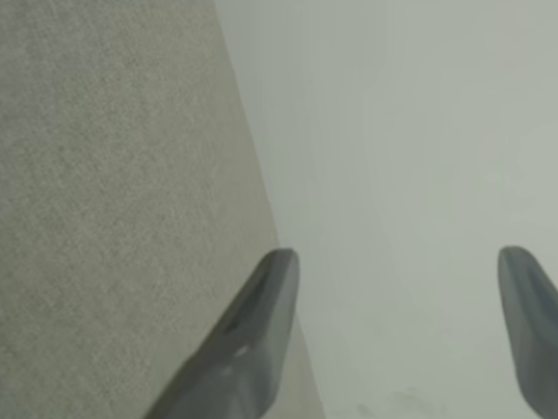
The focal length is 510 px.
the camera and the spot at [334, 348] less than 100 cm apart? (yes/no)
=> Yes
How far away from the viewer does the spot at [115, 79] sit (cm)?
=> 25.4 cm
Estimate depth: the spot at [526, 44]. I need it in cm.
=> 52.4 cm
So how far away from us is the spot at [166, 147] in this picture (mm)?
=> 294 mm
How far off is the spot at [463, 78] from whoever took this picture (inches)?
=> 22.0 in
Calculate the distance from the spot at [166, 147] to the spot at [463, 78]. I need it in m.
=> 0.394 m
